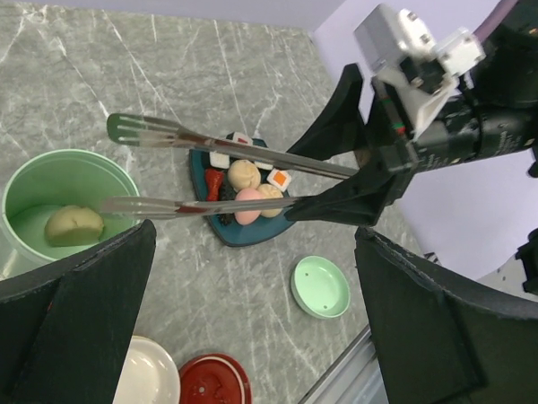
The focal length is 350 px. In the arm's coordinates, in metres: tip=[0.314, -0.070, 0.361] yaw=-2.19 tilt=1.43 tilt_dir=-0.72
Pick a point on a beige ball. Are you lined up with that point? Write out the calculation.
Beige ball: pixel (244, 175)
Where the gripper would land if it went straight down: (84, 328)
Gap right in the image ≈ 0.175 m
Gap up in the image ≈ 0.250 m
Image right, in the arm's axes = (cos(yaw), sin(yaw)) = (cos(-2.19), sin(-2.19)) = (-0.580, -0.814)
Image up, in the arm's axes = (-sin(yaw), cos(yaw)) = (0.814, -0.580)
Move = gap right × image right + gap up × image up = 0.175 × (-0.580, -0.814) + 0.250 × (0.814, -0.580) = (0.102, -0.287) m
Goal = tip + move = (0.314, -0.070) + (0.102, -0.287) = (0.416, -0.357) m
Length of the move = √(0.102² + (-0.287)²) = 0.305 m
Lined up (within 0.02 m)? 0.305 ≥ 0.02, so no
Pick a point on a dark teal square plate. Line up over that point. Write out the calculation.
Dark teal square plate: pixel (236, 235)
Where the gripper would land if it went straight down: (84, 328)
Gap right in the image ≈ 0.181 m
Gap up in the image ≈ 0.154 m
Image right, in the arm's axes = (cos(yaw), sin(yaw)) = (cos(-2.19), sin(-2.19)) = (-0.580, -0.814)
Image up, in the arm's axes = (-sin(yaw), cos(yaw)) = (0.814, -0.580)
Move = gap right × image right + gap up × image up = 0.181 × (-0.580, -0.814) + 0.154 × (0.814, -0.580) = (0.020, -0.237) m
Goal = tip + move = (0.314, -0.070) + (0.020, -0.237) = (0.334, -0.307) m
Length of the move = √(0.020² + (-0.237)²) = 0.238 m
Already lined up (within 0.02 m)? 0.238 ≥ 0.02, so no
